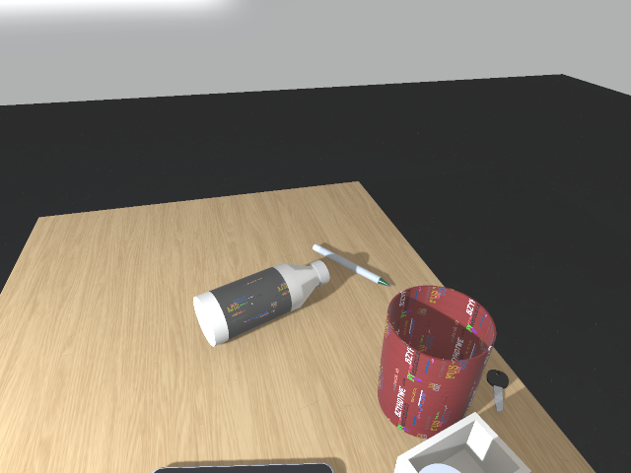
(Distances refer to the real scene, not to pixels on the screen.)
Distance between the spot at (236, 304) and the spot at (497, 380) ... 273 mm
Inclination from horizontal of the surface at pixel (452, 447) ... 90°
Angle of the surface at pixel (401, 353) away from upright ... 0°
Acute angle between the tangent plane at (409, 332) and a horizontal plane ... 89°
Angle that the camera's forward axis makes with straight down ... 56°
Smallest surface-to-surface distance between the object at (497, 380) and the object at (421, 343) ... 27 mm
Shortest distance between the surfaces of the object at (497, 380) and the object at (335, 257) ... 151 mm
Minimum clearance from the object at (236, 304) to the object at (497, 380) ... 197 mm
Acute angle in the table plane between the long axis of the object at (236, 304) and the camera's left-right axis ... 35°
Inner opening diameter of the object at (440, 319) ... 84 mm
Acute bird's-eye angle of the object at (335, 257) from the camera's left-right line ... 41°
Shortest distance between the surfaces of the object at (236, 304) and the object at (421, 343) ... 115 mm
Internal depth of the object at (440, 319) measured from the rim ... 95 mm
